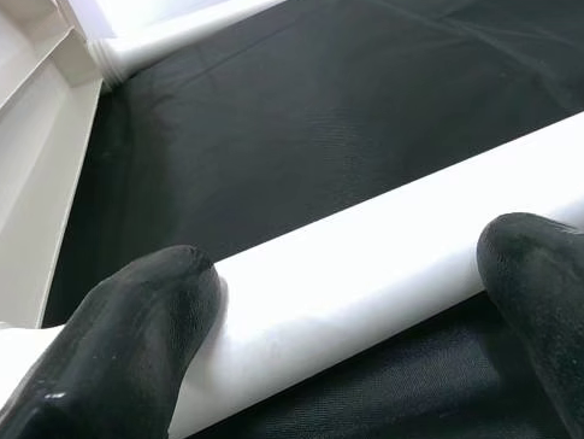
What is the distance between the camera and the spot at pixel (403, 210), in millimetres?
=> 112 millimetres
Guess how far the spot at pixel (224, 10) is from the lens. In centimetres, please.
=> 44.4 centimetres
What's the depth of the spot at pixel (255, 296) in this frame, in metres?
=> 0.104 metres
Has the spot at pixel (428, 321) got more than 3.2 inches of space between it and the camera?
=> yes
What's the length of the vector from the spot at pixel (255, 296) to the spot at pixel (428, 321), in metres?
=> 0.048 metres
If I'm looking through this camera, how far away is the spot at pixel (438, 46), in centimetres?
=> 26.9 centimetres
